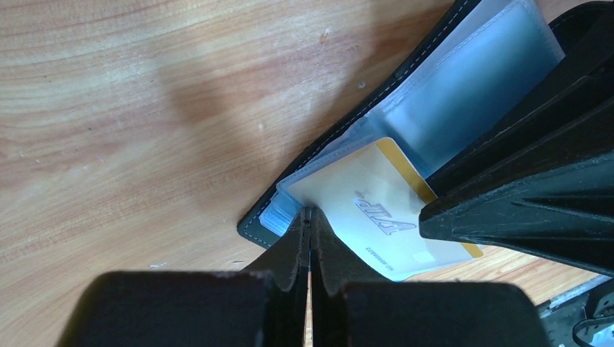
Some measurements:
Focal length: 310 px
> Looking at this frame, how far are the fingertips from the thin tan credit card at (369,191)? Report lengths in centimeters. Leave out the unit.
3.3
